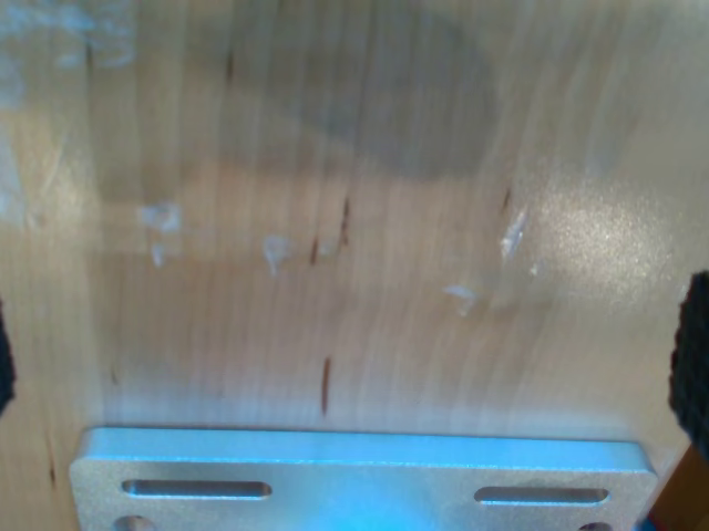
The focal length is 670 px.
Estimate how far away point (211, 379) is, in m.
0.147
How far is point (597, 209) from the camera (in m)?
0.130
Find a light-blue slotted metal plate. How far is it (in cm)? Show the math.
Pixel: (365, 469)
Endpoints: (71, 479), (655, 479)
Size in pixels = 655 − 71 = 584 px
Physical size ≈ 13.8 cm
Distance from the camera = focal length × physical size / size in pixels = 670 × 13.8 / 584 = 15.8 cm
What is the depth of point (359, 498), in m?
0.162
